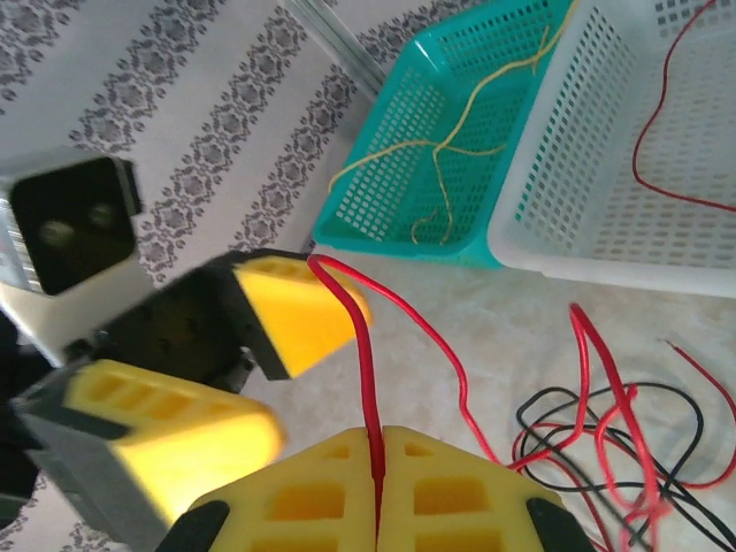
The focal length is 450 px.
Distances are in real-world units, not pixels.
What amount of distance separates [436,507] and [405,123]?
633mm

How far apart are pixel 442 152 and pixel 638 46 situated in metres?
0.259

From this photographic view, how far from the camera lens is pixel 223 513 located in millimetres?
61

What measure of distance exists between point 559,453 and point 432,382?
0.494 feet

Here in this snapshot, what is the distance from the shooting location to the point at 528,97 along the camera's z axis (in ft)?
1.422

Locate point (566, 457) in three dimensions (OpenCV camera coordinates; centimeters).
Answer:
(16.2, 14.4, 36.7)

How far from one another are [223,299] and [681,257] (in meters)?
0.365

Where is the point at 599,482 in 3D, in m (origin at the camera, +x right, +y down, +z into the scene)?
(0.177, 0.154, 0.343)

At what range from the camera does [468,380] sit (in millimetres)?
460

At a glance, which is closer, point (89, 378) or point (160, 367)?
point (89, 378)

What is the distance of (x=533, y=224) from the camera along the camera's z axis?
40.4cm

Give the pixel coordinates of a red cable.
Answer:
(366, 359)

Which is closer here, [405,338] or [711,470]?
[711,470]

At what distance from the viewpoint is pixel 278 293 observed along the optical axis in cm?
18.9

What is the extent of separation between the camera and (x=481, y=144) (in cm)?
60.1

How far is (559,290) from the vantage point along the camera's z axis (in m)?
0.437

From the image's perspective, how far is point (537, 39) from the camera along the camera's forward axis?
54.8cm

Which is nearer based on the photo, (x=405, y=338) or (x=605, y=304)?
(x=605, y=304)
